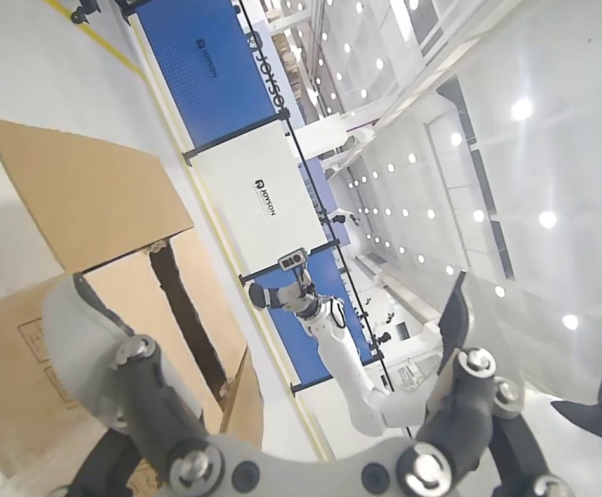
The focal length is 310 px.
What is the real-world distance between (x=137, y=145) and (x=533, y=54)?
5261 mm

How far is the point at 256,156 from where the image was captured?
3.151 m

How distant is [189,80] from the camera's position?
3.090 meters

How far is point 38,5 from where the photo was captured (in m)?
1.675

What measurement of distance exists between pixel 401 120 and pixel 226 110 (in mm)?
5030

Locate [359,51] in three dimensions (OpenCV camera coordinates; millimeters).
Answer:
(1303, -4347, 6744)

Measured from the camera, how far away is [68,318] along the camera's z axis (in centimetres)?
8.1

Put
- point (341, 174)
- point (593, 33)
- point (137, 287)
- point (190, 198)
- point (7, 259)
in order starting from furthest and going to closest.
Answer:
point (341, 174), point (593, 33), point (190, 198), point (7, 259), point (137, 287)

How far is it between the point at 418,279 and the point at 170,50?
7067 millimetres

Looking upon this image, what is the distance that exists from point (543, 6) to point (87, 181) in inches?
233.56

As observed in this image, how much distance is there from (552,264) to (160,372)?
6.007 metres

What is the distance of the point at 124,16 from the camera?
3032 millimetres

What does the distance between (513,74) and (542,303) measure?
369.1 cm

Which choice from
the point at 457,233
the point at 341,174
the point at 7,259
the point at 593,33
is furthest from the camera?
the point at 341,174

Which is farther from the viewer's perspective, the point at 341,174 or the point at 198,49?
the point at 341,174

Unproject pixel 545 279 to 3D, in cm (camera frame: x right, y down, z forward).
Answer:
(402.2, 50.2, 471.3)

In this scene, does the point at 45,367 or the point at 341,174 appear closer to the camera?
the point at 45,367

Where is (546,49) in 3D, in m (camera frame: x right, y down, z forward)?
(3.377, -2.750, 3.938)

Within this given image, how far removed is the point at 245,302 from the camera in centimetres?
328.4

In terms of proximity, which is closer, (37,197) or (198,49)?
(37,197)

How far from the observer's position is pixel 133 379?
71 millimetres

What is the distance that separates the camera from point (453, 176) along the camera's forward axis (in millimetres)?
5960

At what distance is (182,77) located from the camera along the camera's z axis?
3090 millimetres
